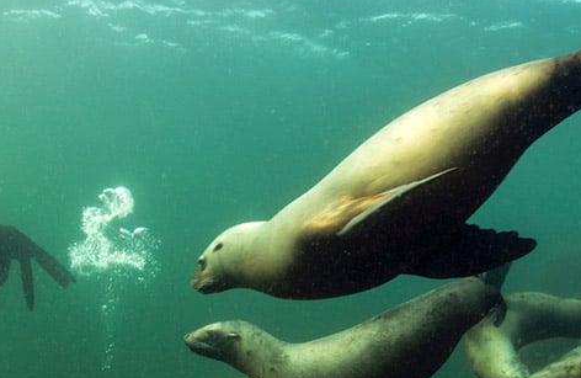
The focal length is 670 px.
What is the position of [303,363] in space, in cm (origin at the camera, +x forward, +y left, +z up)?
(460, -9, -124)

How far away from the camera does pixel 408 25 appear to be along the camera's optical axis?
32.4 metres

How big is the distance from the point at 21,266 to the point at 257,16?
2383 cm

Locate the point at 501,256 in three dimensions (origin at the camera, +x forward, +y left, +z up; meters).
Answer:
(3.56, -1.16, -0.37)

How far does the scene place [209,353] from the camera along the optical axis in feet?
16.3

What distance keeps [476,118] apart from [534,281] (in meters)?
25.0

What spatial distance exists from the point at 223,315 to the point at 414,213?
37678mm

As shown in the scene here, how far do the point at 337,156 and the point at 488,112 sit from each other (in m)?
69.5

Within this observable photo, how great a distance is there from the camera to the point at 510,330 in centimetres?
581

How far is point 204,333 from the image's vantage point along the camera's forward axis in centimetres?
492

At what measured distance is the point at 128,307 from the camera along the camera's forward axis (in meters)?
70.3

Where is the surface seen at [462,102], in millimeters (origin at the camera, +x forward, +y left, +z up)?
(3494, -900, 443)

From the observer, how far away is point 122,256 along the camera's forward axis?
4791 centimetres

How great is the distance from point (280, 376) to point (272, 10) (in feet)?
91.3

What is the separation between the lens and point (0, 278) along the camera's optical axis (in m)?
10.2

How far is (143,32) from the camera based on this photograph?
34.6 meters

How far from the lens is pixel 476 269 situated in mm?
3564
